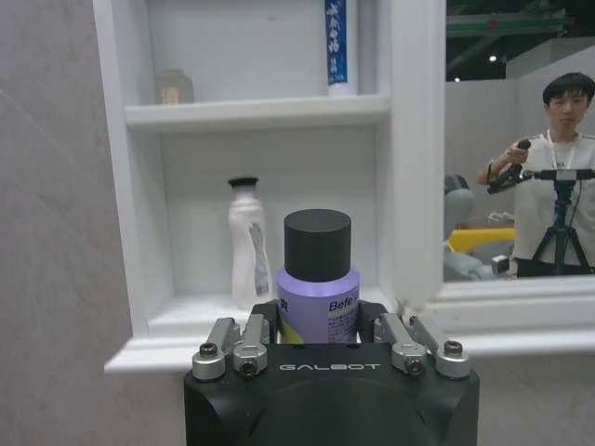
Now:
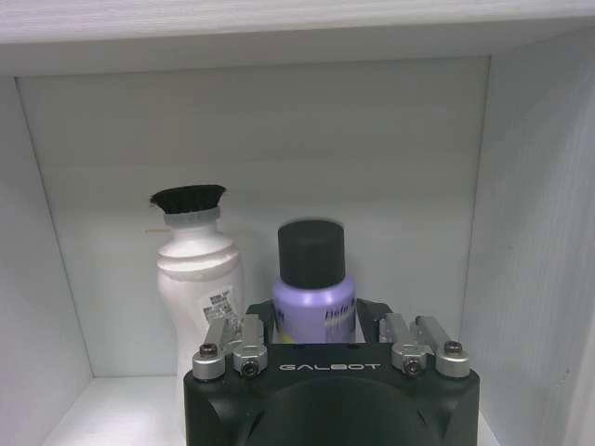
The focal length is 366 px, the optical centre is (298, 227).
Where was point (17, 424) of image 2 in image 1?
[155, 291]
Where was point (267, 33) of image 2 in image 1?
[278, 118]
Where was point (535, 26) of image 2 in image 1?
[369, 115]
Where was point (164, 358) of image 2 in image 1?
[216, 281]
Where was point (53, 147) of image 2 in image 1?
[172, 165]
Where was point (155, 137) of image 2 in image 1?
[221, 161]
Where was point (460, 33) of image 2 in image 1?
[346, 117]
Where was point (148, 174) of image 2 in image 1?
[216, 178]
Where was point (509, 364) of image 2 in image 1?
[388, 258]
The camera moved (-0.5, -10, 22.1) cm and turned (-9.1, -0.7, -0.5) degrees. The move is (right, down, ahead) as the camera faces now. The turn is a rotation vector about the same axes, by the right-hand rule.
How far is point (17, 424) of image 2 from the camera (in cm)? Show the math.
Same point in image 1: (155, 291)
Lens distortion: small
Corrected for the turn = (155, 291) rotated by (9.1, 0.7, 0.5) degrees = (162, 231)
Parallax in y = 231 − 424 = -193 px
Pixels from centre = 231 − 227 = 4 px
Depth = (focal length × move down − pixels from centre × move ahead) ÷ parallax = (366 × (-10) − 4 × 22.1) ÷ (-193) = (-3660 − 88.4) ÷ (-193) = -3748.4 ÷ (-193) = 19.4 cm
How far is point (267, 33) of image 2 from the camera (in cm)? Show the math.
Same point in image 1: (278, 118)
Lens distortion: small
Corrected for the turn = (278, 118) rotated by (9.1, 0.7, 0.5) degrees = (283, 51)
Parallax in y = 51 − 33 = 18 px
Pixels from centre = 51 − 227 = -176 px
Depth = (focal length × move down − pixels from centre × move ahead) ÷ parallax = (366 × (-10) − (-176) × 22.1) ÷ 18 = (-3660 − (-3889.6)) ÷ 18 = 229.6 ÷ 18 = 12.8 cm
